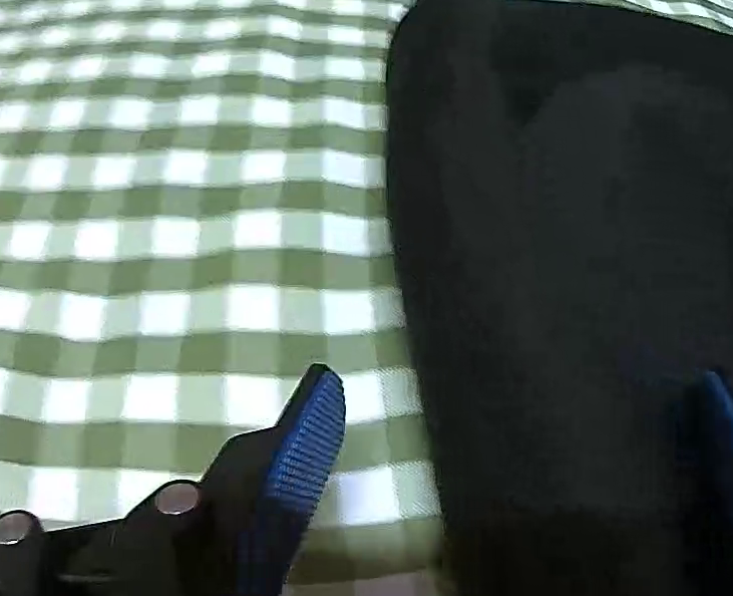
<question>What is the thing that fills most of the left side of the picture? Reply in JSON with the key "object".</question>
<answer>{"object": "green and white checked cloth"}</answer>
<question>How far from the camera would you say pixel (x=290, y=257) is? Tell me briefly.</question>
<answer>Around 19.7 centimeters.</answer>
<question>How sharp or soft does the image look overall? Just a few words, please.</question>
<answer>Somewhat soft and grainy</answer>
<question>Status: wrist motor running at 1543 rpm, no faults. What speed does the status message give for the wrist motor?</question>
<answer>1543 rpm</answer>
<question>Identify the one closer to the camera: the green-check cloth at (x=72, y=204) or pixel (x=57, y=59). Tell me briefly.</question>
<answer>Should be the green-check cloth at (x=72, y=204).</answer>
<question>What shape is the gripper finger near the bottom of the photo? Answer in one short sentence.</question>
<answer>It tapers upward to a narrow, rounded tip.</answer>
